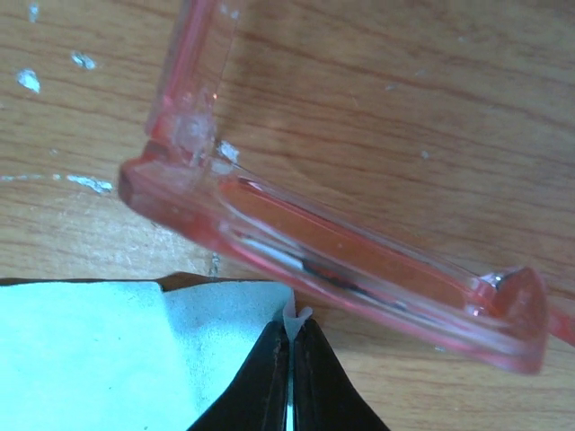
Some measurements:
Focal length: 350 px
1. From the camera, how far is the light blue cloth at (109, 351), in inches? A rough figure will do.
About 4 inches from the camera.
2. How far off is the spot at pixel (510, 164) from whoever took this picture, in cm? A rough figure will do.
7 centimetres from the camera.
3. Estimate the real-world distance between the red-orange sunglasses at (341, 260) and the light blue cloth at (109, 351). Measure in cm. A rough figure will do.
roughly 7 centimetres
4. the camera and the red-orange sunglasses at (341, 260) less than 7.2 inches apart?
yes
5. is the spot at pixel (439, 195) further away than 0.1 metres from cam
no
